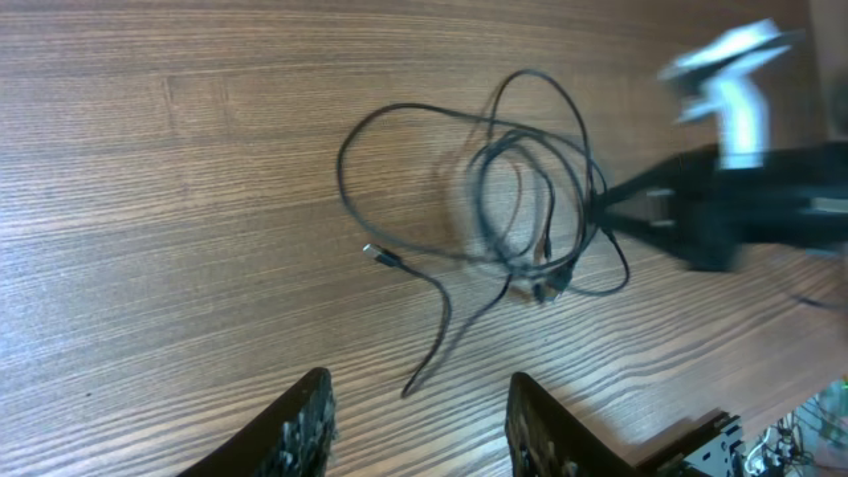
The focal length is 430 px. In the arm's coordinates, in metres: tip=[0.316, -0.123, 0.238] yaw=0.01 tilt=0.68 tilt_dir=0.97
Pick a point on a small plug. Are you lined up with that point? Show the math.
Small plug: at (375, 252)
Going straight down, the gripper lands at: (282, 307)
Error right in the picture ≈ 0.072 m
Error up in the picture ≈ 0.044 m
Picture right, in the arm's axes = (cos(yaw), sin(yaw)) = (cos(0.01), sin(0.01)) = (1.000, 0.010)
Picture up, in the arm's axes = (-sin(yaw), cos(yaw)) = (-0.010, 1.000)
Move = error right * picture right + error up * picture up = 0.072 * (1.000, 0.010) + 0.044 * (-0.010, 1.000) = (0.072, 0.045) m
Target = tip + move = (0.316, -0.123) + (0.072, 0.045) = (0.388, -0.078) m
Distance to move = sqrt(0.072^2 + 0.045^2) = 0.085 m
Lined up (within 0.02 m)? 0.085 >= 0.02, so no
